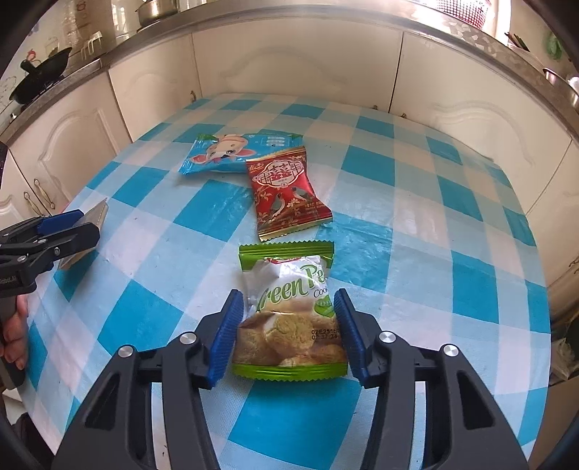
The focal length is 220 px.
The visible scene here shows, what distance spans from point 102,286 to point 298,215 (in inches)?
6.51

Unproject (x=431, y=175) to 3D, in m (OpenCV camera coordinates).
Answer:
(0.160, -0.073, 0.211)

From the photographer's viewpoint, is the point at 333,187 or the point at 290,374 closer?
the point at 290,374

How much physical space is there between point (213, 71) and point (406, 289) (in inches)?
19.89

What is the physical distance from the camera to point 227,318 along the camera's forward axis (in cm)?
9.3

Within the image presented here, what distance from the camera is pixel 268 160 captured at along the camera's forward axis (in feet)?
0.60

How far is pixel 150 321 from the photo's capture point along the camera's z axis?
0.378 ft

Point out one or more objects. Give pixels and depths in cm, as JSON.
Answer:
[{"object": "red packet", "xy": [285, 195], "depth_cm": 15.8}, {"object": "blue packet", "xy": [235, 152], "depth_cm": 20.1}]

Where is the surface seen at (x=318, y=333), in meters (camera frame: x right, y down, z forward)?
(0.013, 0.046, 0.101)

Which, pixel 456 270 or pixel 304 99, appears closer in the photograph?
pixel 456 270

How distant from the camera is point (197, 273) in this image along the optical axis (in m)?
0.14

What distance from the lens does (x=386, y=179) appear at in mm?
200

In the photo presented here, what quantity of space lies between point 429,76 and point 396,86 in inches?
2.49

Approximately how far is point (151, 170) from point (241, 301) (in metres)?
0.20

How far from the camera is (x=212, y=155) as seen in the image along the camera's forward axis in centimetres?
19.9

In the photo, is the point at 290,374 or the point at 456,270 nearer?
the point at 290,374

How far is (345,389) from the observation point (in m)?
0.10

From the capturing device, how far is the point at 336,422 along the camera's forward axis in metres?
0.09
